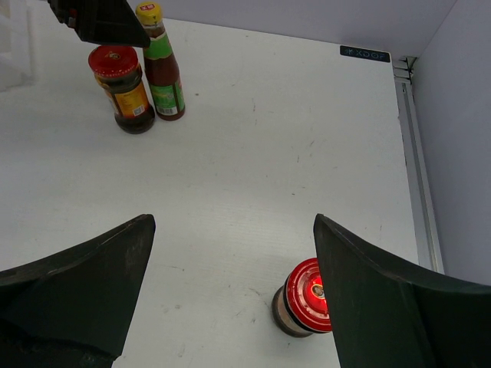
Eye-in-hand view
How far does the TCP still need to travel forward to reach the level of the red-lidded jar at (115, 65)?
30.4cm or so.

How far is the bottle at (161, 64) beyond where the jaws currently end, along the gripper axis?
33.3cm or so.

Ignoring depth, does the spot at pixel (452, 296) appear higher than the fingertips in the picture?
No.

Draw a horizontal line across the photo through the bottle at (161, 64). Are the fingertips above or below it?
The fingertips appear below the bottle at (161, 64) in the photo.

